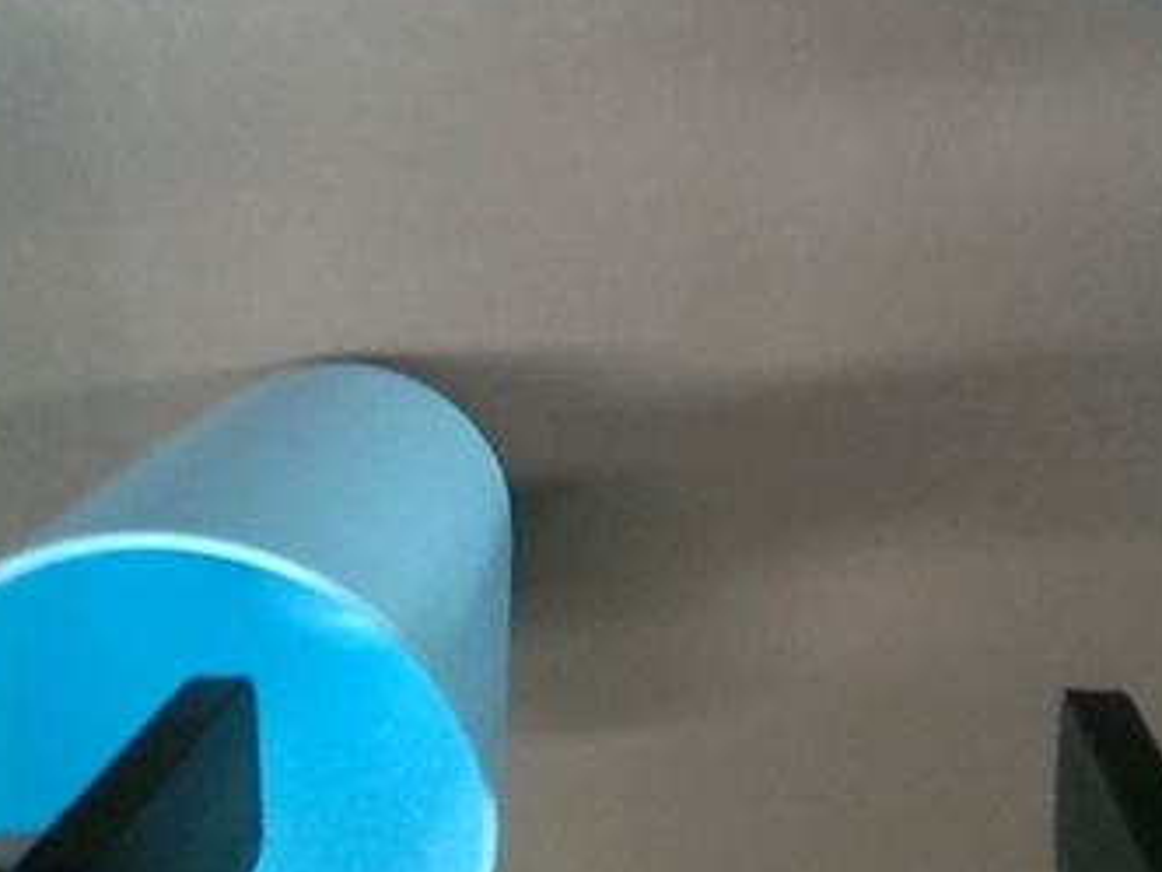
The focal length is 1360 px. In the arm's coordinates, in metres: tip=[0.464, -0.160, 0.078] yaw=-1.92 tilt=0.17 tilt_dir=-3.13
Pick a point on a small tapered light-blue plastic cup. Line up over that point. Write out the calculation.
Small tapered light-blue plastic cup: pixel (309, 548)
Spot straight below the gripper: (659, 478)
Error right in the picture ≈ -0.042 m
Error up in the picture ≈ 0.026 m, ignoring height (the point only appears below the landing spot because of the viewpoint)
Picture right, in the arm's axes = (cos(yaw), sin(yaw)) = (cos(-1.92), sin(-1.92)) = (-0.342, -0.940)
Picture up, in the arm's axes = (-sin(yaw), cos(yaw)) = (0.940, -0.342)
Move = error right · picture right + error up · picture up = -0.042 · (-0.342, -0.940) + 0.026 · (0.940, -0.342) = (0.039, 0.031) m
Goal = tip + move = (0.464, -0.160) + (0.039, 0.031) = (0.503, -0.129) m
Length of the move = √(0.039² + 0.031²) = 0.050 m
Already lined up (within 0.02 m)? 0.050 ≥ 0.02, so no
